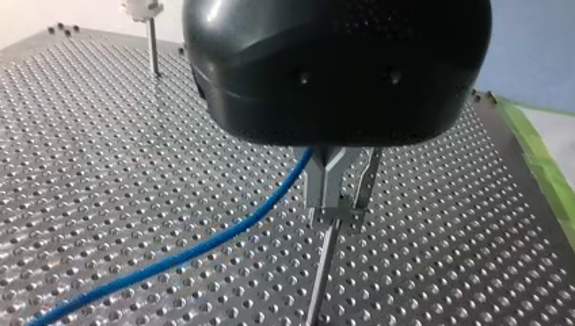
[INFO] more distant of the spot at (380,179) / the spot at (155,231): The spot at (380,179)
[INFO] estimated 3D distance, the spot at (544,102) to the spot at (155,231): 81 cm
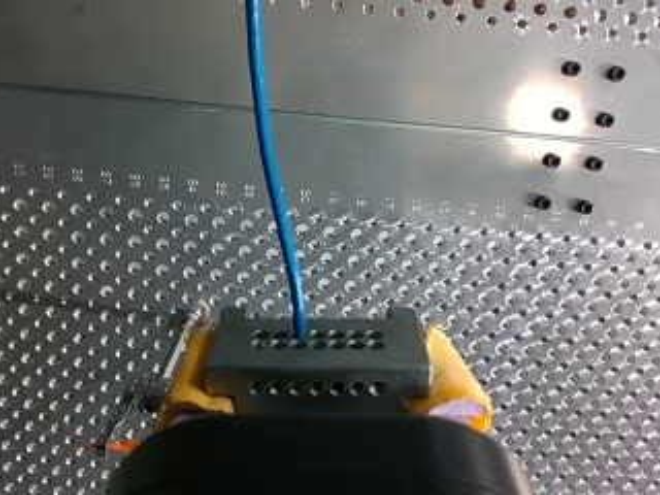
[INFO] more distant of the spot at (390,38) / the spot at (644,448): The spot at (644,448)
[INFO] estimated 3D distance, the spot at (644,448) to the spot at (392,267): 26 cm
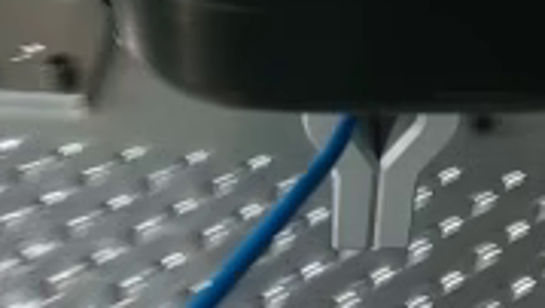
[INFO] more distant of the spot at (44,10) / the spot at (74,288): The spot at (44,10)
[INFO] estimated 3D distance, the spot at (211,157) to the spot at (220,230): 3 cm
